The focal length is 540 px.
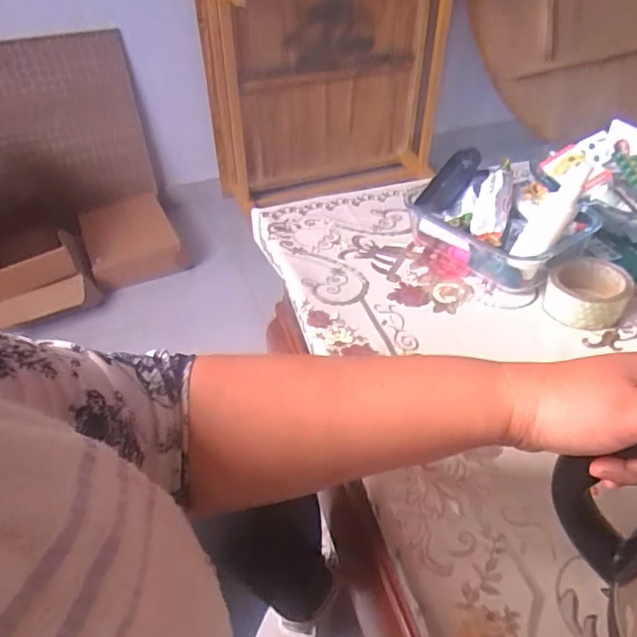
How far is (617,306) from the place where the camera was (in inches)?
22.50

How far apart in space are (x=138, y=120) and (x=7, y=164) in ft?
1.334

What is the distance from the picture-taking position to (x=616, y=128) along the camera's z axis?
2.419 feet

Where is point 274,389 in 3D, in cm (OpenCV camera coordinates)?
(-2.7, 4.4, 33.9)

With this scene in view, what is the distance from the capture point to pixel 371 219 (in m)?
0.807

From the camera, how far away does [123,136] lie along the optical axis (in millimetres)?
1732

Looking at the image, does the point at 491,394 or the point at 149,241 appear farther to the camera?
the point at 149,241

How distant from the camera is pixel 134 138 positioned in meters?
1.754

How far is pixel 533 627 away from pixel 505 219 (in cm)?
43.0

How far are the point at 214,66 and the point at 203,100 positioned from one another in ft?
0.374

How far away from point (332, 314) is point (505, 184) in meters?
0.253

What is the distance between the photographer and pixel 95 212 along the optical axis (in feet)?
5.568

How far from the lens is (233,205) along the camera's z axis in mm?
1915

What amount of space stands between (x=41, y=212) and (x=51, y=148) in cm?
19.3

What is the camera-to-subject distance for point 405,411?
312 millimetres

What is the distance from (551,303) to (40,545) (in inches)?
21.78

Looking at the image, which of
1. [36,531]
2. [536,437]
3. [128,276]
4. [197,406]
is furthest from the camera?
[128,276]

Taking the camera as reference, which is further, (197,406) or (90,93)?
(90,93)

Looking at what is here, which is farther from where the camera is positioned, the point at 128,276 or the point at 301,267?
the point at 128,276

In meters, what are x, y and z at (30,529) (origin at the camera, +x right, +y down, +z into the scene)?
(-0.107, 0.078, 0.203)

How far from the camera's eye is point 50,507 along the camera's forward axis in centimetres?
21.1

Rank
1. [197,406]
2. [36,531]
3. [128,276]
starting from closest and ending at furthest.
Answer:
[36,531]
[197,406]
[128,276]

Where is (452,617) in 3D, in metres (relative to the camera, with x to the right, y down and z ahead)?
(0.092, 0.205, 0.370)
